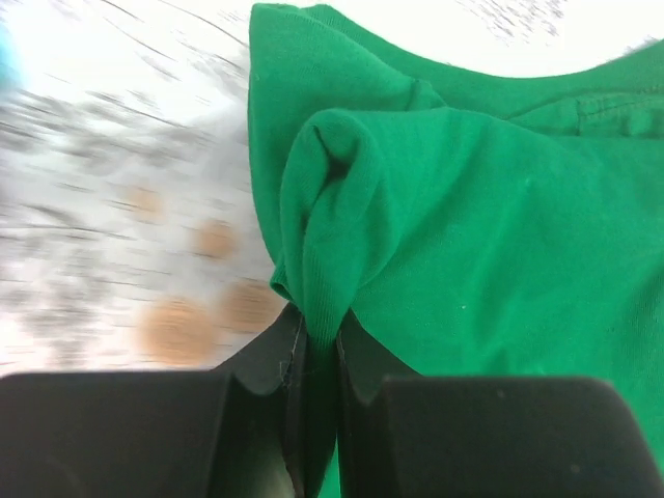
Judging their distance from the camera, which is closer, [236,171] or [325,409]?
[325,409]

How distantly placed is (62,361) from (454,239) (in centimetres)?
21.3

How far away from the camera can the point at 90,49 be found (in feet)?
0.587

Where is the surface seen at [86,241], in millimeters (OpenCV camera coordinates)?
(-118, -6, 201)

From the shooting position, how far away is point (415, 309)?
19.1 cm

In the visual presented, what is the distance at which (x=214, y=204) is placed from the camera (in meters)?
0.196

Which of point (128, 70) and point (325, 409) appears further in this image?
point (128, 70)

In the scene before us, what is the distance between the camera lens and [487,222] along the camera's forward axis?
189 millimetres

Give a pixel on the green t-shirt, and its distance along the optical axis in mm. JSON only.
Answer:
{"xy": [467, 238], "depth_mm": 188}

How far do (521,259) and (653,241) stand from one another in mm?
70

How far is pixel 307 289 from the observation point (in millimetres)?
112

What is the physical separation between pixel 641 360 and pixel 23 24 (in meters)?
0.345

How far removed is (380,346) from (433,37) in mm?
149

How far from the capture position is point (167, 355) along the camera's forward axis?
21.6 cm

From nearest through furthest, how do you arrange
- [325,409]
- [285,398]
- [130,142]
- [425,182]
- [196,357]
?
[285,398] < [325,409] < [425,182] < [130,142] < [196,357]

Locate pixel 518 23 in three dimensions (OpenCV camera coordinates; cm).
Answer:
(8.6, -10.2, 17.8)

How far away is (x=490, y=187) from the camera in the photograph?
184mm

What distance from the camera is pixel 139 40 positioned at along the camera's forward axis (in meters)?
0.178
